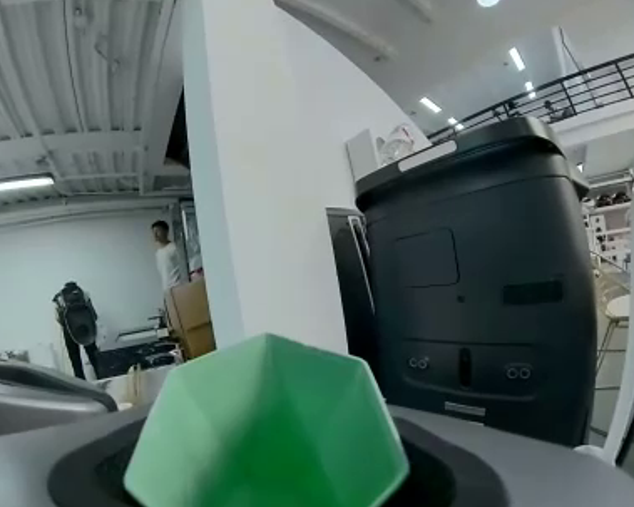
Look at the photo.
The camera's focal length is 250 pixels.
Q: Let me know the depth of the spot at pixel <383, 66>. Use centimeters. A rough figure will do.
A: about 540 cm
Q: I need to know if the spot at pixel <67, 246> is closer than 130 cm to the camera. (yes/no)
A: no
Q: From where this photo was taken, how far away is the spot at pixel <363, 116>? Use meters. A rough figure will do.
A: about 2.42 m
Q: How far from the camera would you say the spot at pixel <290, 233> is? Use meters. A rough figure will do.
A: about 0.50 m
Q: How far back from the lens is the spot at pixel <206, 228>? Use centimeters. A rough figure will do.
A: about 50 cm
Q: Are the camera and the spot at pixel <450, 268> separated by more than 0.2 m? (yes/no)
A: yes
